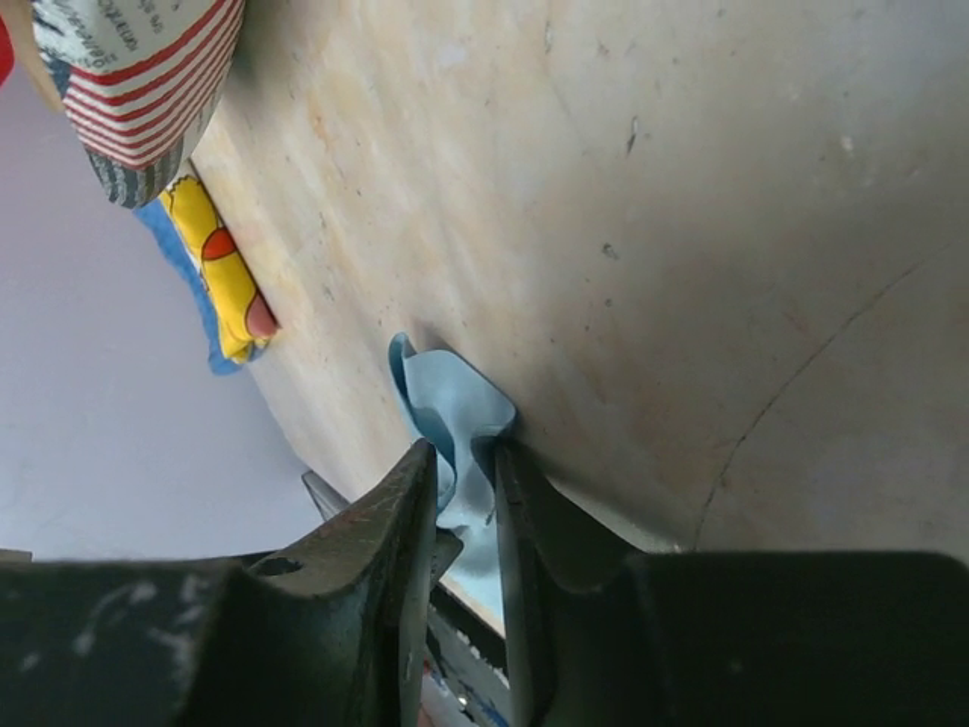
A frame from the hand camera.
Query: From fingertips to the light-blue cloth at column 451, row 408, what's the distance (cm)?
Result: 1.1 cm
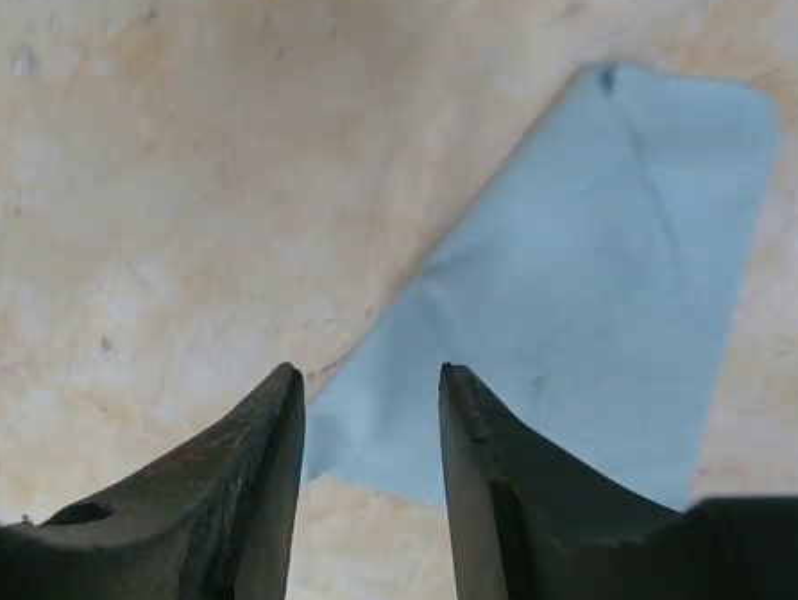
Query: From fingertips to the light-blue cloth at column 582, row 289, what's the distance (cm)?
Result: 7.7 cm
